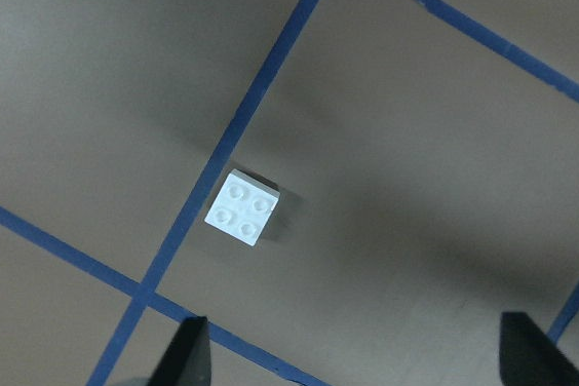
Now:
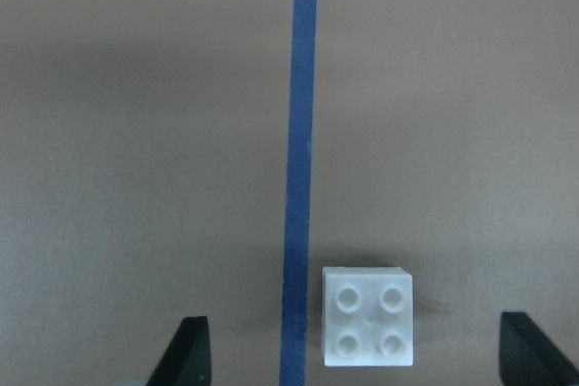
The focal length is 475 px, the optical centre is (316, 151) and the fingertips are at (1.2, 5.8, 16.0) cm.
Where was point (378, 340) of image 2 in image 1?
[240, 223]
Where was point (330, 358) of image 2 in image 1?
[208, 218]
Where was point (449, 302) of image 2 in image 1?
[295, 224]
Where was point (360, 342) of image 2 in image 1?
[229, 219]
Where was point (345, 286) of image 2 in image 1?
[237, 186]
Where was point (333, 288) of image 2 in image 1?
[229, 183]
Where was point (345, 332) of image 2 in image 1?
[224, 209]
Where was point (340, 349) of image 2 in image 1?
[216, 217]
